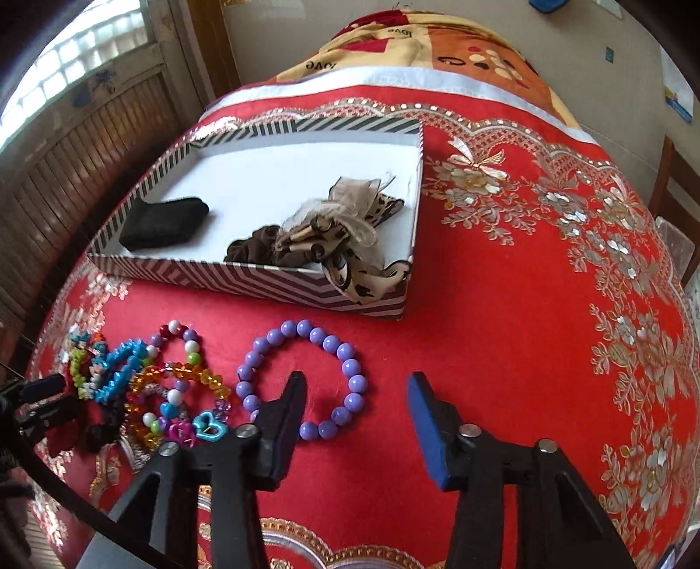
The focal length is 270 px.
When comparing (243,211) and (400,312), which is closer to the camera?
(400,312)

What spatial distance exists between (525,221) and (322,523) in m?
0.256

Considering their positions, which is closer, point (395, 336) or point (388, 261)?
point (395, 336)

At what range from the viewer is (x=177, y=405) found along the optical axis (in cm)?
12.1

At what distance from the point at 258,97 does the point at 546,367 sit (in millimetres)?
499

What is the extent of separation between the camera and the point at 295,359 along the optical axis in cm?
14.3

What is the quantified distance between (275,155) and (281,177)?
6.2 cm

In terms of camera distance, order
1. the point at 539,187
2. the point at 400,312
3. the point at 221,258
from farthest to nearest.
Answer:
the point at 539,187
the point at 221,258
the point at 400,312

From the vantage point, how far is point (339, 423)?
0.387ft

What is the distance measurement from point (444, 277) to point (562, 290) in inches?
3.67

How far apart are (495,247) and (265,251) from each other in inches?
6.24

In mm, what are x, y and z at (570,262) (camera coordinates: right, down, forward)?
(175, -39, 162)

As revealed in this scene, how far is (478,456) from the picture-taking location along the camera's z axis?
64 mm

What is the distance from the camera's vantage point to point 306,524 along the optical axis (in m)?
0.098

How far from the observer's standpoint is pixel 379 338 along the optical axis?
145mm

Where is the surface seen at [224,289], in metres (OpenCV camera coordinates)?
(-0.085, -0.014, 0.165)

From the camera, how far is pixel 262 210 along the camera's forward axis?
0.213 metres

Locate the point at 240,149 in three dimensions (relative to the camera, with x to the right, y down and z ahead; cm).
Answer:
(-15.0, -21.6, 29.2)

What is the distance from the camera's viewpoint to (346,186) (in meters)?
0.171

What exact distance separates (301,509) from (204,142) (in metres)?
0.423

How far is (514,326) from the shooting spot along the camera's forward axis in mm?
141

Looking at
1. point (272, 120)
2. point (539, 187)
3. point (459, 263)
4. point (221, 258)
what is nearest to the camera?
point (459, 263)

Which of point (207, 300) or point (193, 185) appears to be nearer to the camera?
point (207, 300)
